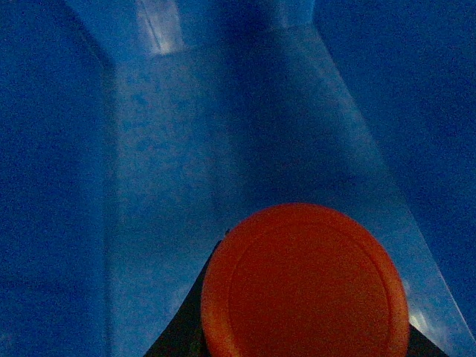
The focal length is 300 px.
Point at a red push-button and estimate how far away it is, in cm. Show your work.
Location: (306, 282)
Edge pixels: (204, 280), (400, 280)
Apparent size = 400 − 204 = 196 px
Physical size ≈ 4.2 cm
Depth = focal length × physical size ÷ apparent size = 300 × 4.2 ÷ 196 = 6.4 cm
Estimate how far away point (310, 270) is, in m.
0.063
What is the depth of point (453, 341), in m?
0.246
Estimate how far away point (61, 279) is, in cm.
23.6
